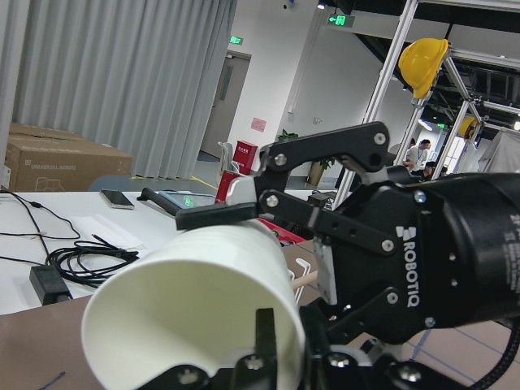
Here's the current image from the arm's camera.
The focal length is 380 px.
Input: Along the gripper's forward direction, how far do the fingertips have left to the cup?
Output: Approx. 2.5 cm.
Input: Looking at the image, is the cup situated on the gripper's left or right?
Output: Left.
